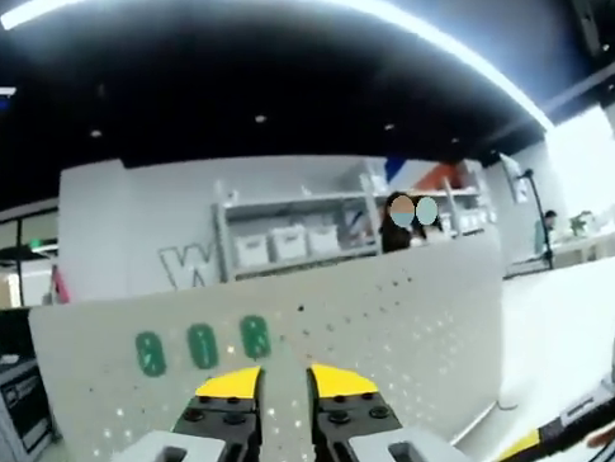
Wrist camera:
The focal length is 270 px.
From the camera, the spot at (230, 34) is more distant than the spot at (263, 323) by 128 cm.
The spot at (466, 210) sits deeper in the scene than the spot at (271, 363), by 327 cm.
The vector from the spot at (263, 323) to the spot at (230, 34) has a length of 205 cm.
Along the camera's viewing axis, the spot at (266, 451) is 22 cm out.
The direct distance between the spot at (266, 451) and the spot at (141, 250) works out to 259 cm.
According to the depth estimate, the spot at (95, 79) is 136 cm from the camera.
